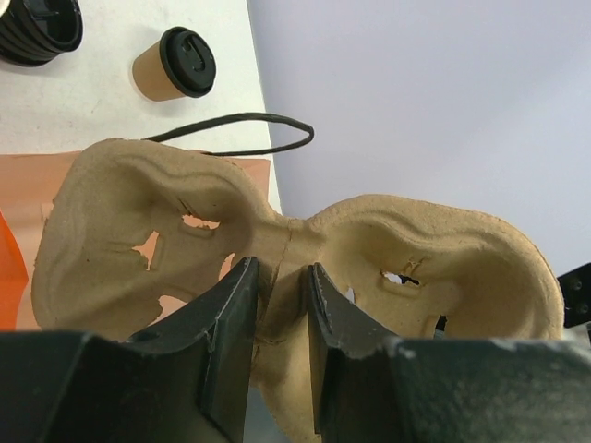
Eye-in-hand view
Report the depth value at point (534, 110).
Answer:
59.6cm
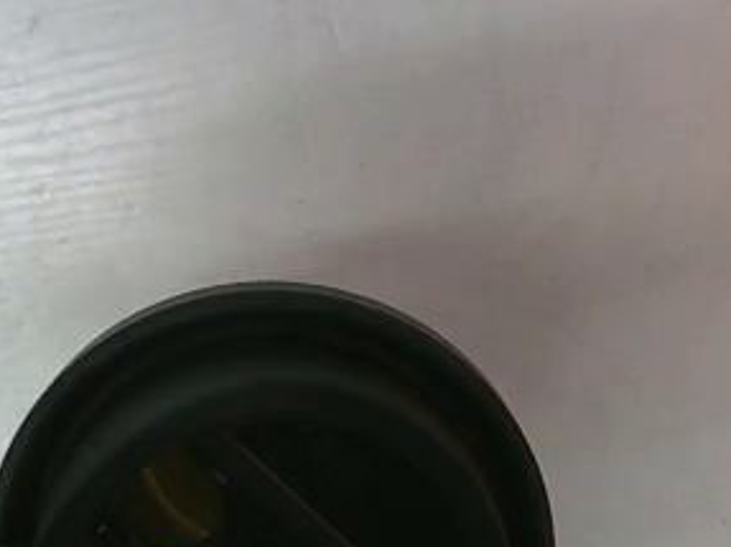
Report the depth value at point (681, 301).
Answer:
25.9cm
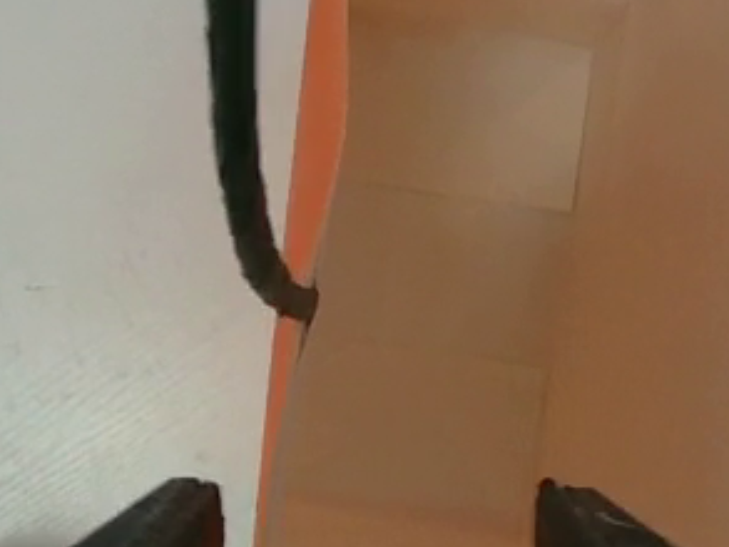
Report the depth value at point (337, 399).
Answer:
40.8cm
